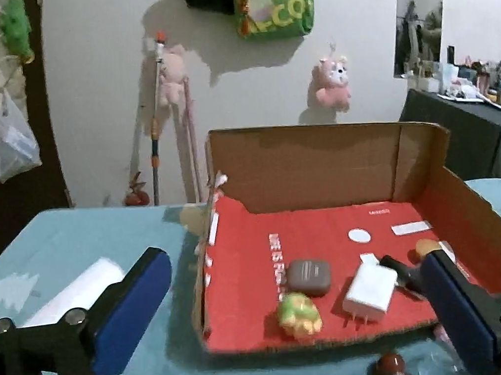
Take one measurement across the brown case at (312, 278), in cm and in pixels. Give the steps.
Physical size ~ 5.0 cm
Edge pixels: (285, 277), (331, 279)
Size in pixels = sqrt((331 - 285)**2 + (279 - 277)**2) = 46 px
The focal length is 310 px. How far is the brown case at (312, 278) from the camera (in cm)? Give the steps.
Depth = focal length * physical size / size in pixels = 310 * 5.0 / 46 = 33.7 cm
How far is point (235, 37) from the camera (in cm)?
123.5
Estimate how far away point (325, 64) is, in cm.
131.1
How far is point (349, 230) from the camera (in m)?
0.43
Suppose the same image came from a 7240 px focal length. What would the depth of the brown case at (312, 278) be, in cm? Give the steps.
Depth = focal length * physical size / size in pixels = 7240 * 5.0 / 46 = 787.0 cm
